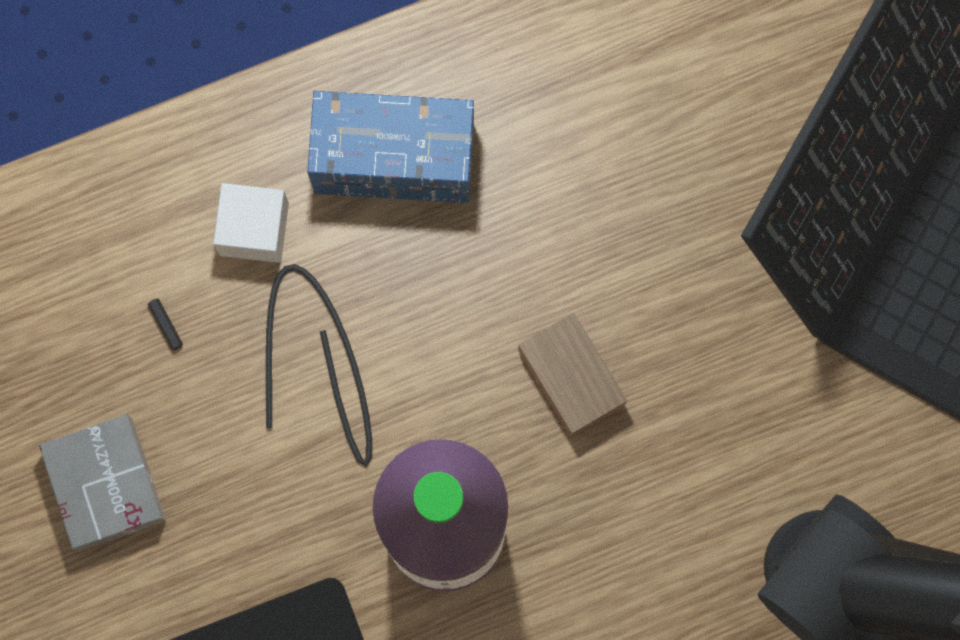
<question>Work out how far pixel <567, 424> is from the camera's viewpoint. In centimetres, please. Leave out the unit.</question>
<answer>168</answer>
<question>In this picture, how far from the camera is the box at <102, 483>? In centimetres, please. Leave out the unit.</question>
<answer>167</answer>
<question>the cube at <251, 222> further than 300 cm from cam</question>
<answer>no</answer>
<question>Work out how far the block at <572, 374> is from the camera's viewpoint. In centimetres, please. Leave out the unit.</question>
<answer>169</answer>
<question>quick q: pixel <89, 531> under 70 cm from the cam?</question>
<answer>no</answer>
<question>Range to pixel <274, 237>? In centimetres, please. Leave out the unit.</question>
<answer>169</answer>
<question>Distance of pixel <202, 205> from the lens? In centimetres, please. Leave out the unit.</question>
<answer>174</answer>
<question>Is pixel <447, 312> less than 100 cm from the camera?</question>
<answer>no</answer>
